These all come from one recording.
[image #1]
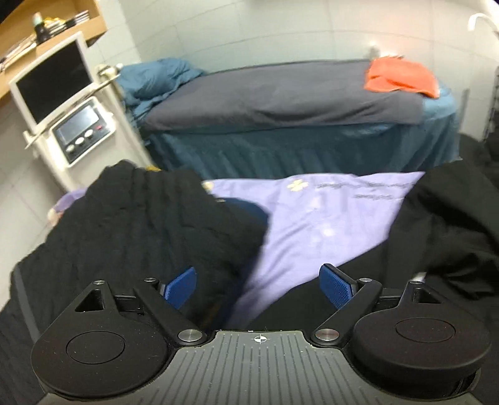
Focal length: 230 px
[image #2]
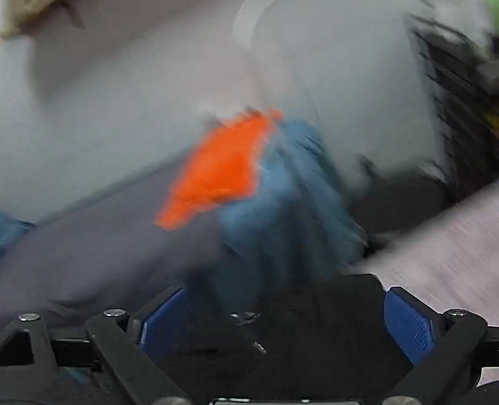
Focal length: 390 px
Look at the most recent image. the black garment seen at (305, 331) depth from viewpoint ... 39.9 cm.
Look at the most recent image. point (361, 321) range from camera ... 36.0 cm.
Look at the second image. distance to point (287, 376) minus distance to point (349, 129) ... -90.4 cm.
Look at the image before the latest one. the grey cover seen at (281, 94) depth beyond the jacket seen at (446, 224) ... 57.0 cm.
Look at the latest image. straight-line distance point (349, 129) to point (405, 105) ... 20.9 cm.
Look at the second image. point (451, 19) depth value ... 75.2 cm.
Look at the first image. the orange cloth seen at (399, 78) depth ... 59.8 cm.
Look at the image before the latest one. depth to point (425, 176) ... 33.8 cm.
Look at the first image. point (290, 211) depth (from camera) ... 42.3 cm.
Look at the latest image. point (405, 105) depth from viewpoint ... 118.9 cm.
